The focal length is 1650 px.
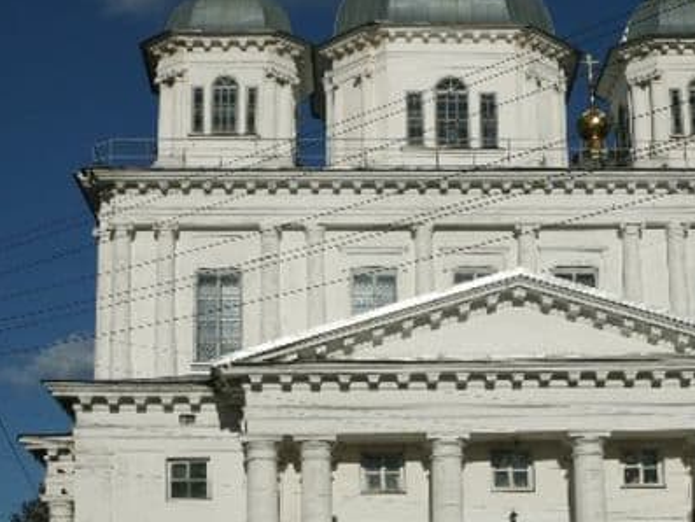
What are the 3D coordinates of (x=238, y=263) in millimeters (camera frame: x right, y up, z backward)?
(-2569, -62, -39480)

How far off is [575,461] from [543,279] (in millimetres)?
3677

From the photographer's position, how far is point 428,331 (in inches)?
1296

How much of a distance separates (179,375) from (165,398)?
3019 mm

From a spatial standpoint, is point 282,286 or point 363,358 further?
point 282,286

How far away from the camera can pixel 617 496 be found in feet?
113

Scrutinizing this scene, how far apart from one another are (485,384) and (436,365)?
106cm

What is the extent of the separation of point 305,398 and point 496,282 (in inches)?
174

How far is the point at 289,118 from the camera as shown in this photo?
41.3m

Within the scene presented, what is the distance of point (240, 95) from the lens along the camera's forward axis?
135 feet

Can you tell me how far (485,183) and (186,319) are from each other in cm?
781

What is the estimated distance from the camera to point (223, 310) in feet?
129

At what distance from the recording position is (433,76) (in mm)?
41216

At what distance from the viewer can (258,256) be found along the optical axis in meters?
39.5

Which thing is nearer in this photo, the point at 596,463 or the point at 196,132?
the point at 596,463

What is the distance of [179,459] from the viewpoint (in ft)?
114

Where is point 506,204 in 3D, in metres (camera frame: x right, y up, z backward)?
(3.84, 1.37, -39.72)

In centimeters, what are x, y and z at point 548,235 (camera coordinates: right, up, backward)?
(484, 61, -3959)

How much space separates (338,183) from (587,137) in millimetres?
9518

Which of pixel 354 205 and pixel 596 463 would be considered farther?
pixel 354 205

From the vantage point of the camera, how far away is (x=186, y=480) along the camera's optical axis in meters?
34.7
